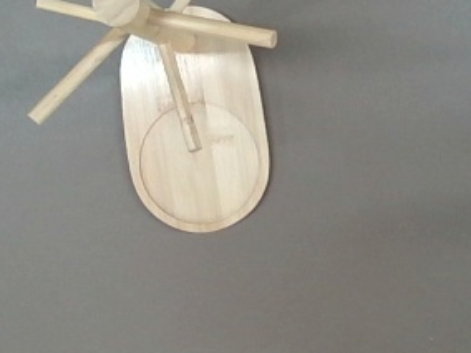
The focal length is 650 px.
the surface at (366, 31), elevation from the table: 0.00 meters
